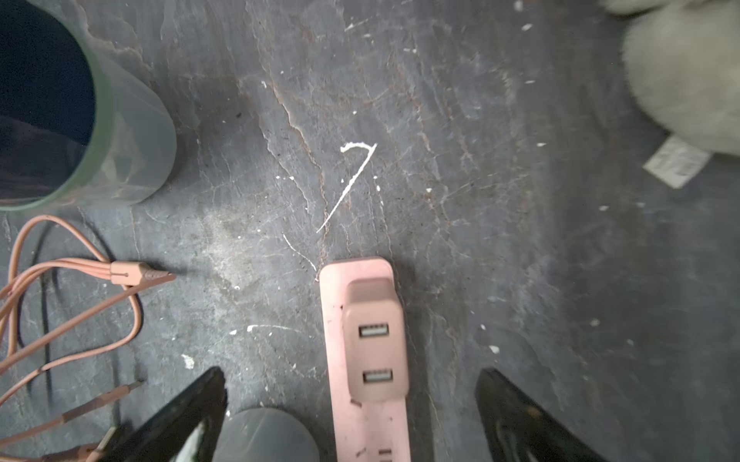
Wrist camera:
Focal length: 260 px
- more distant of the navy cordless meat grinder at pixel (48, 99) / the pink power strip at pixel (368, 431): the pink power strip
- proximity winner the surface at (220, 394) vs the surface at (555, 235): the surface at (220, 394)
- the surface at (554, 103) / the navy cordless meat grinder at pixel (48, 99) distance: 26.1 cm
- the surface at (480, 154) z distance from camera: 16.9 cm
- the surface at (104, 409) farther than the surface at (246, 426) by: 2.6 cm
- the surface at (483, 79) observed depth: 16.7 cm
